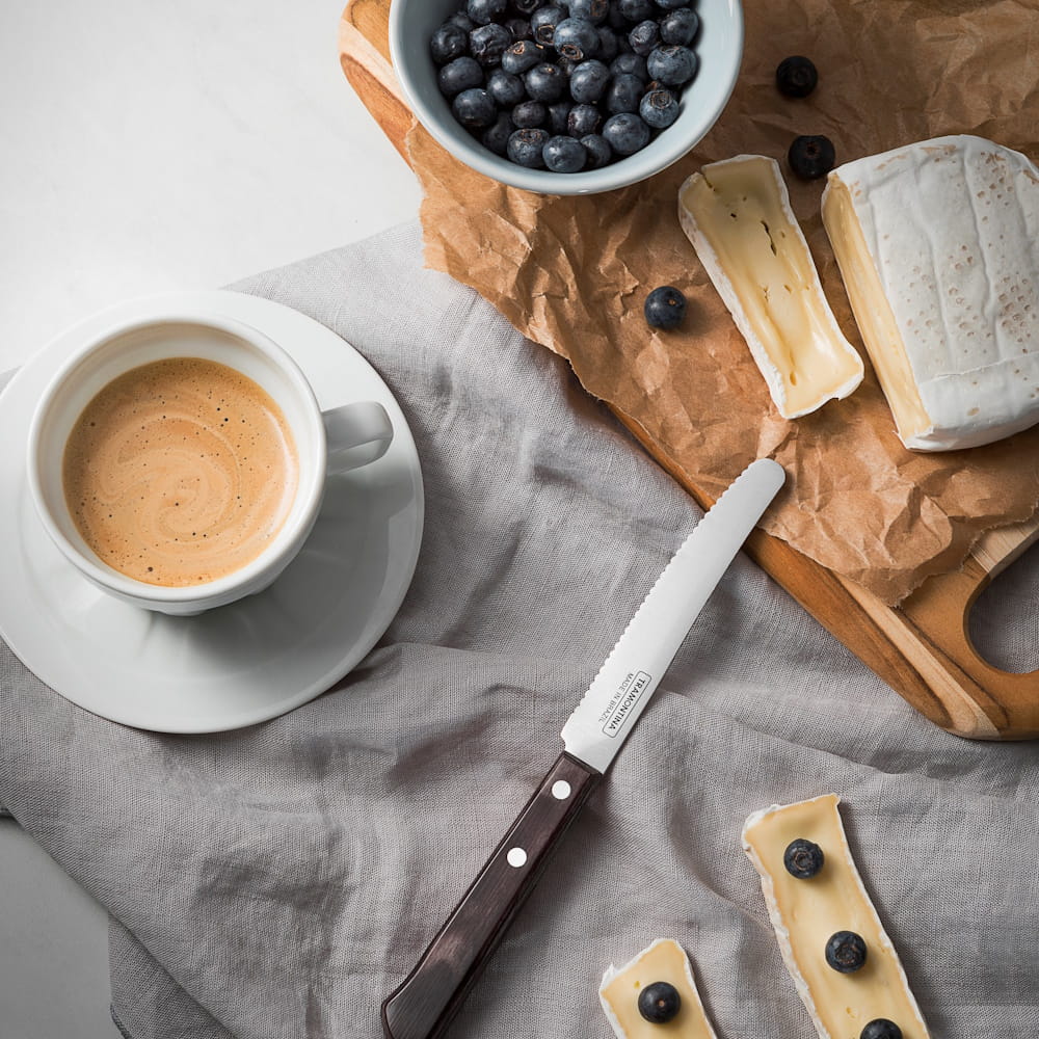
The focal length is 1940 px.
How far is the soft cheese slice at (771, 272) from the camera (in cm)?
68.9
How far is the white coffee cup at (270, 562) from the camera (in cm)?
62.5
